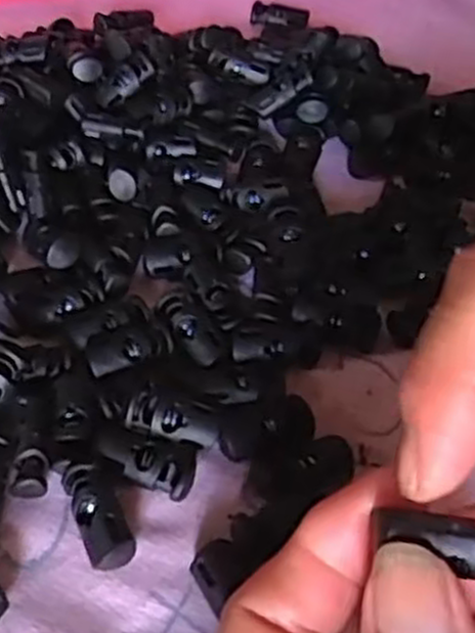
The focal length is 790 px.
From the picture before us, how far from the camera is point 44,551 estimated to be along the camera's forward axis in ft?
0.72

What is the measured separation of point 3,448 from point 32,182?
0.10 meters

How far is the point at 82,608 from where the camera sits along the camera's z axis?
0.21 meters

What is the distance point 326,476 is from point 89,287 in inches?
3.66

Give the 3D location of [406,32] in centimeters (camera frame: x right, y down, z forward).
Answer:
(7.9, -13.5, 37.4)

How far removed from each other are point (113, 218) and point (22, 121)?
5.4cm

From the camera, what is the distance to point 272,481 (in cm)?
23.4

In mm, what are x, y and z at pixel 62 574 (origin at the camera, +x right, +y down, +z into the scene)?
(-47, 67, 216)

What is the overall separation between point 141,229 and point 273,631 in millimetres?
149

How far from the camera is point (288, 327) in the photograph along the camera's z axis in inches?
10.35

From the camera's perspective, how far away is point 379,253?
0.28 m

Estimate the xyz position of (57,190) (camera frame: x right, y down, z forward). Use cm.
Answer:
(-6.6, -4.7, 28.2)

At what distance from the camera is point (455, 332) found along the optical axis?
15.9 centimetres

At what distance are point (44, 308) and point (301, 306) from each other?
0.08 m

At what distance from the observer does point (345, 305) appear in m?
0.27

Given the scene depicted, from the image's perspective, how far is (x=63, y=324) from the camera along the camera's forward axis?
25.4cm

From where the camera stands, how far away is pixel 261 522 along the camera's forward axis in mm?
225
